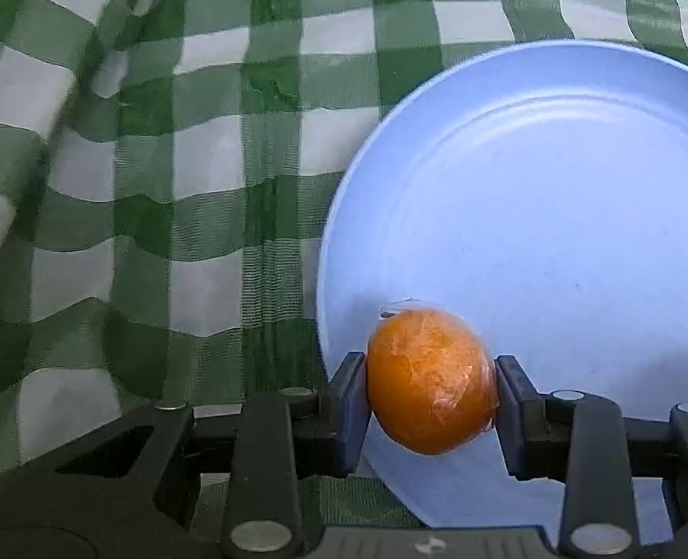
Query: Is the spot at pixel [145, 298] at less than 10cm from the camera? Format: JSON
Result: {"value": false}
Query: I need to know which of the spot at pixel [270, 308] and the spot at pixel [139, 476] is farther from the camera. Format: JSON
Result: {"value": "spot at pixel [270, 308]"}
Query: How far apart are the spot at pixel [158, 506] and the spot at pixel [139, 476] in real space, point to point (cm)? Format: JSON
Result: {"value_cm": 0.6}
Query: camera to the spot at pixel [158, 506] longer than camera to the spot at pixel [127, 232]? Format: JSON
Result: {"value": false}
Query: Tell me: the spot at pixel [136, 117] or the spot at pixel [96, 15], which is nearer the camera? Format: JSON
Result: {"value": "spot at pixel [96, 15]"}
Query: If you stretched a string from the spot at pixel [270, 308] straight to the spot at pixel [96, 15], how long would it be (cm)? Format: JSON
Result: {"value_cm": 14.0}
